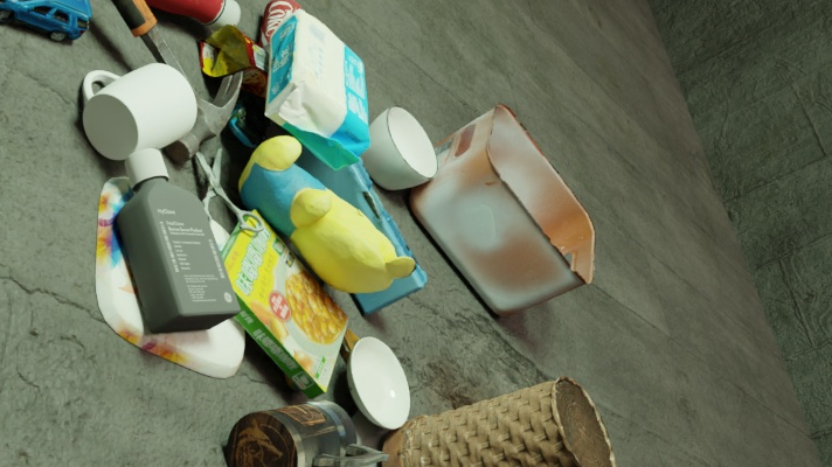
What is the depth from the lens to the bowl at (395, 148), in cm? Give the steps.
Edges: (397, 106), (397, 191)
Physical size parallel to the image plane ≈ 11.7 cm
Apparent size = 191 - 106 = 85 px
Focal length ≈ 1070 px
Depth = focal length × physical size / apparent size = 1070 × 11.7 / 85 = 147.3 cm
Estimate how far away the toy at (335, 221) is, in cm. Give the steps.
Edges: (252, 152), (385, 290)
Physical size parallel to the image plane ≈ 21.0 cm
Apparent size = √((385 - 252)² + (290 - 152)²) = 192 px
Depth = focal length × physical size / apparent size = 1070 × 21.0 / 192 = 117.0 cm
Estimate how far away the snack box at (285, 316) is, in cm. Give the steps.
Edges: (226, 243), (335, 367)
Physical size parallel to the image plane ≈ 17.3 cm
Apparent size = √((335 - 226)² + (367 - 243)²) = 165 px
Depth = focal length × physical size / apparent size = 1070 × 17.3 / 165 = 112.2 cm
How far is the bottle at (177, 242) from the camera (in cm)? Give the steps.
Edges: (136, 151), (197, 331)
Physical size parallel to the image plane ≈ 17.8 cm
Apparent size = √((197 - 136)² + (331 - 151)²) = 190 px
Depth = focal length × physical size / apparent size = 1070 × 17.8 / 190 = 100.2 cm
